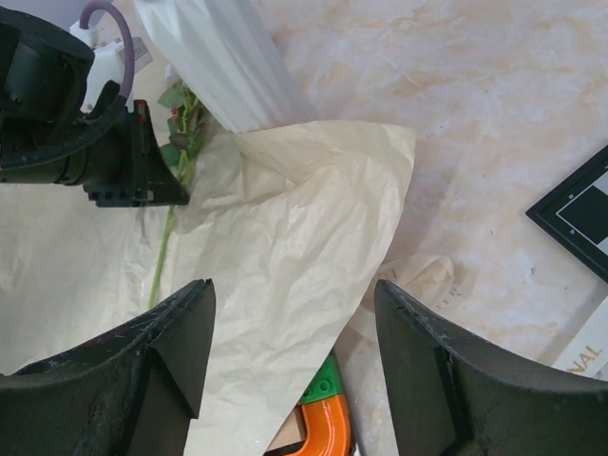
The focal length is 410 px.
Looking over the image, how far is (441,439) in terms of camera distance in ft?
0.257

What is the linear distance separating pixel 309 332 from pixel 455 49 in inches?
12.78

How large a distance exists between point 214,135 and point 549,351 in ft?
1.320

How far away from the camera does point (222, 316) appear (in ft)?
1.230

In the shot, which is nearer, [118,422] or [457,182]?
[118,422]

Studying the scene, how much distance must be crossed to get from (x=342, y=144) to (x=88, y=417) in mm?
317

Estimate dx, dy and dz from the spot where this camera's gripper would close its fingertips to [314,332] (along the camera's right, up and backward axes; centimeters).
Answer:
(1.3, -6.3, -18.2)

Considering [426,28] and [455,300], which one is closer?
[455,300]

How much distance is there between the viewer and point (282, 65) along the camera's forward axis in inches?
13.78

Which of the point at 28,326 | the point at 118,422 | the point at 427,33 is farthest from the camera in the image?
the point at 28,326

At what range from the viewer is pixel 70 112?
0.992 feet

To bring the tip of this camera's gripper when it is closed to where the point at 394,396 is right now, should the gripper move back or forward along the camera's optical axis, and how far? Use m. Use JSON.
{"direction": "back", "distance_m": 0.031}

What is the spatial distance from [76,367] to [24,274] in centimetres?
56.0

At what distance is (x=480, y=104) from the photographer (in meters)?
0.395

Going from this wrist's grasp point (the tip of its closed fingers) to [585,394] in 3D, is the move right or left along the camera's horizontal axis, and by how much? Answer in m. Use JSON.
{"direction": "right", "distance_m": 0.033}

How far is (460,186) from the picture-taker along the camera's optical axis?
0.373 m

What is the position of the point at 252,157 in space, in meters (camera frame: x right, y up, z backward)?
(-0.055, 0.075, -0.436)

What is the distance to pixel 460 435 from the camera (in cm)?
6.9

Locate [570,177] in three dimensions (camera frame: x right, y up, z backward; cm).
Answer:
(21.1, 4.0, -32.4)

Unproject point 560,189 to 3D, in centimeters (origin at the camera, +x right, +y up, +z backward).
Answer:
(20.3, 3.0, -32.3)

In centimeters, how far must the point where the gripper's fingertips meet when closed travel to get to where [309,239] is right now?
21.7

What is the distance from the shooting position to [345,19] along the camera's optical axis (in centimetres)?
49.5

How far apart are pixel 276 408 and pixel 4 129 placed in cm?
28.2

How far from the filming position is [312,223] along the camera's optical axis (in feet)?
1.210

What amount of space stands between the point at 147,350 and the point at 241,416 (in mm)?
276

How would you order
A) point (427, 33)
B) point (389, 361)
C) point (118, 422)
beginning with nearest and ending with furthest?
point (118, 422) → point (389, 361) → point (427, 33)

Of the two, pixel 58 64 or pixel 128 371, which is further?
pixel 58 64
